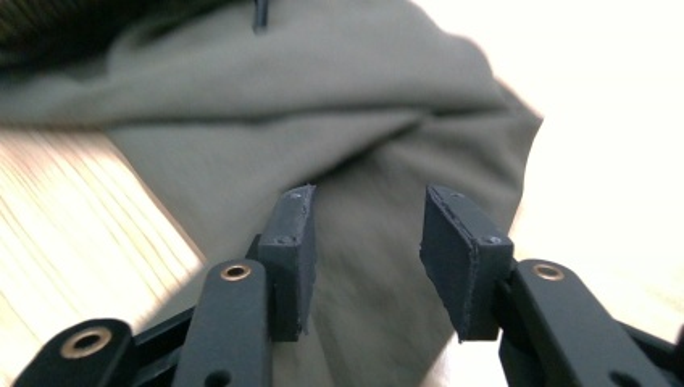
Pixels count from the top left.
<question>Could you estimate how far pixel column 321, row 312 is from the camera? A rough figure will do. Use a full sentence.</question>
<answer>Pixel column 321, row 312 sits 98 millimeters from the camera.</answer>
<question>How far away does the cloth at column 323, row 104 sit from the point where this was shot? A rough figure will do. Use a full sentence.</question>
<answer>The depth of the cloth at column 323, row 104 is 147 millimeters.</answer>
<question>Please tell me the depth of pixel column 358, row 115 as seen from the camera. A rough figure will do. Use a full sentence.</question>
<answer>Along the camera's viewing axis, pixel column 358, row 115 is 146 millimeters out.</answer>
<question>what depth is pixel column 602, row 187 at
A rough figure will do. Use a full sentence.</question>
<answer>Relative to the camera, pixel column 602, row 187 sits at a depth of 143 millimeters.</answer>
